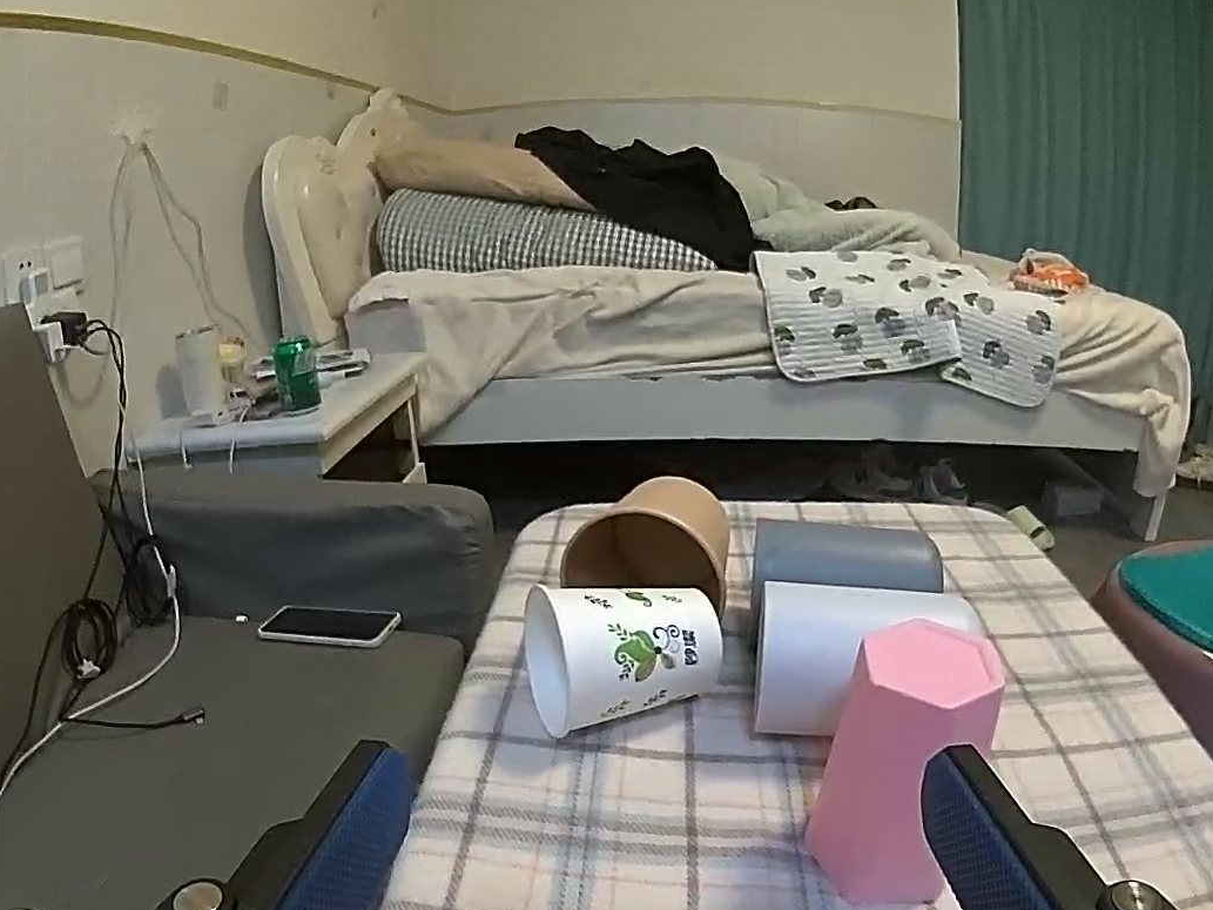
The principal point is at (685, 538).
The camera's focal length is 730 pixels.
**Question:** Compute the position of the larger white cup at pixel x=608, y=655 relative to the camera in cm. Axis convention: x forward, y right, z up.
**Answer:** [31.1, -2.3, -4.2]

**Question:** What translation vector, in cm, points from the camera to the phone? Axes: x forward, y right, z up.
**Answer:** [76.2, -42.6, -7.7]

